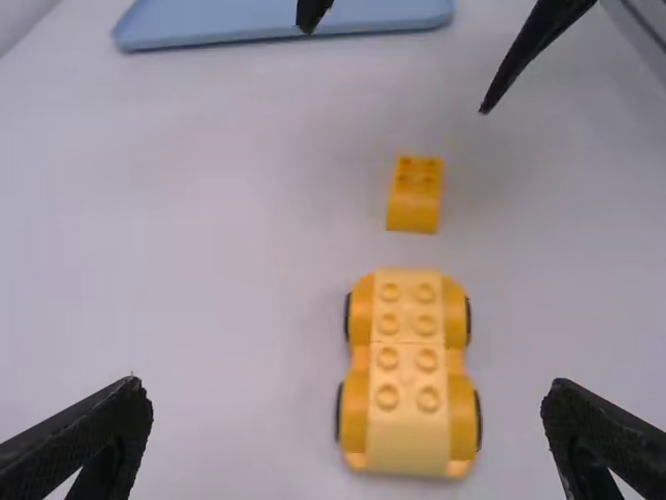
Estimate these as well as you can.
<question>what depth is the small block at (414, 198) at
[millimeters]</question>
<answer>I'd estimate 246 millimeters.</answer>
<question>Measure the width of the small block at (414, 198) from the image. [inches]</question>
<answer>The small block at (414, 198): about 1.3 inches.</answer>
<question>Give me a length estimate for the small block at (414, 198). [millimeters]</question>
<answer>About 49 millimeters.</answer>
